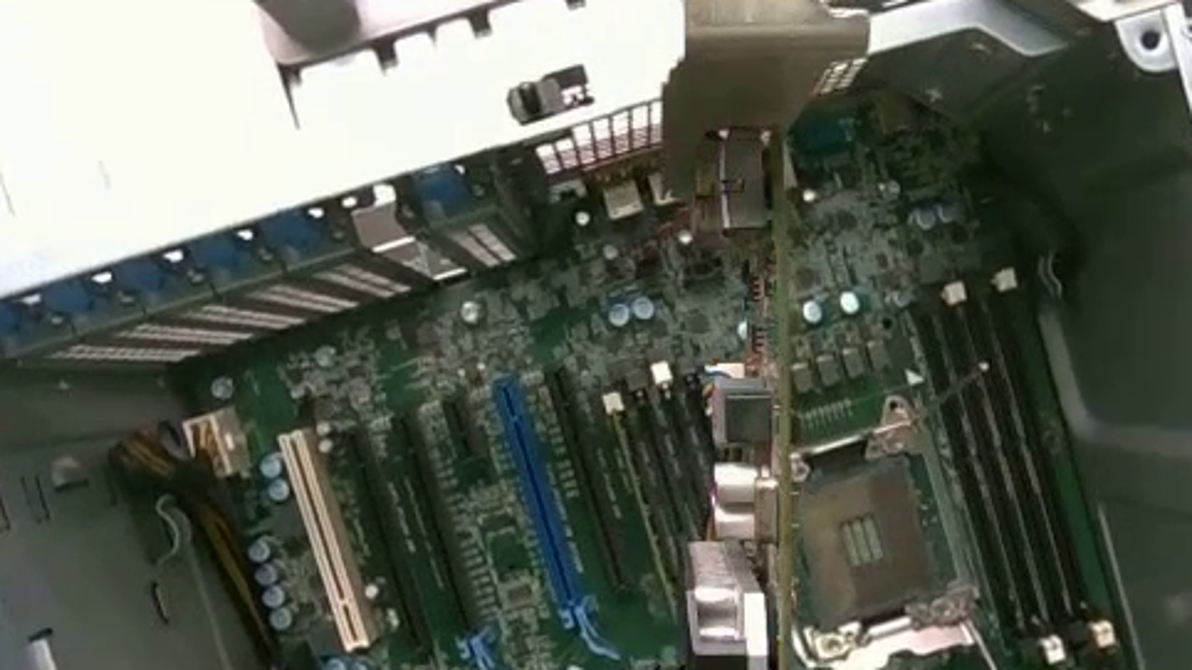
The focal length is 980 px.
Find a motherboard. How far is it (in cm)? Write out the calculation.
Pixel: (473, 483)
Endpoints: (262, 607), (1063, 428)
Apparent span = √((1063 - 262)² + (607 - 428)²) = 821 px
True span ≈ 32.1 cm
Depth = focal length × true span / apparent span = 980 × 32.1 / 821 = 38.3 cm
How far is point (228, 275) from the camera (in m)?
0.266
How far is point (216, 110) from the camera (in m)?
0.389
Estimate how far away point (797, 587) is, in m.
0.388
